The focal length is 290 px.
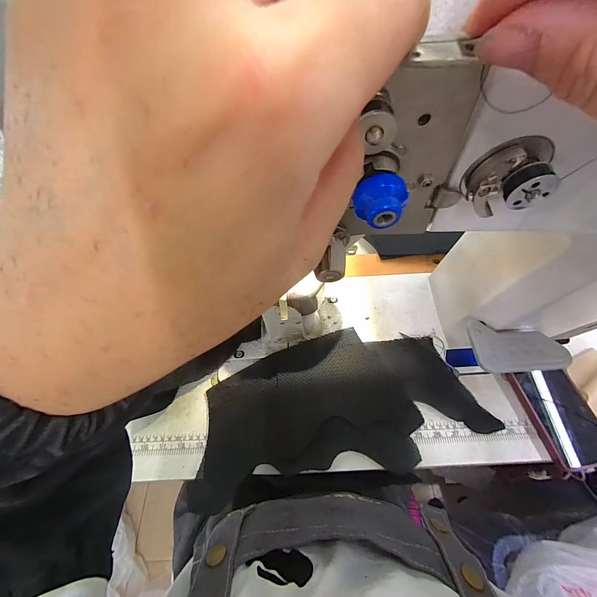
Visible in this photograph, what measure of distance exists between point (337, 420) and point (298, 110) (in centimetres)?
41.7

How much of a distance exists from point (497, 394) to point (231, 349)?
1.320 ft

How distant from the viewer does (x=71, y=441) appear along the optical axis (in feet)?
0.273

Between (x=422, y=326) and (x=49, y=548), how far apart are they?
0.471m

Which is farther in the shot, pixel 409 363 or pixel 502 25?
pixel 409 363

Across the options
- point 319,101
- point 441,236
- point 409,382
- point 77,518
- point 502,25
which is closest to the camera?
point 319,101

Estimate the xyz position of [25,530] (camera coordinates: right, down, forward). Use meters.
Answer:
(-0.136, 0.116, 0.145)

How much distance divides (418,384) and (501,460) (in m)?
0.134

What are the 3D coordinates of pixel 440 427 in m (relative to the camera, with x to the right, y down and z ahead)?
(0.198, 0.180, 0.406)

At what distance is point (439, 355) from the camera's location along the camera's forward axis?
44.9 cm

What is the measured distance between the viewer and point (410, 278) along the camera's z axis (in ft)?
1.656

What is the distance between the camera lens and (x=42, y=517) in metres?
0.152

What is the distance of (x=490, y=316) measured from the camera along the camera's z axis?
37.4cm

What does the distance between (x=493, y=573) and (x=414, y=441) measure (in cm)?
27.9

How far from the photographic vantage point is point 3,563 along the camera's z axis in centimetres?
13.7

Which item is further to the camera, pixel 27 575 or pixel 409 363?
pixel 409 363

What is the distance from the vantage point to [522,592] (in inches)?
15.67

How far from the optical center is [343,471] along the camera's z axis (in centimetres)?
37.5

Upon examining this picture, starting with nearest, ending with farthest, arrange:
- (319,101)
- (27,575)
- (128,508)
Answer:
(319,101) → (27,575) → (128,508)

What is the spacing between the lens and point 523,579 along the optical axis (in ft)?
1.331

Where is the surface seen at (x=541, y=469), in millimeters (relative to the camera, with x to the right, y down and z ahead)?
(360, 254, 430)

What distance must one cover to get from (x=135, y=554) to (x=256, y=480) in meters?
0.883
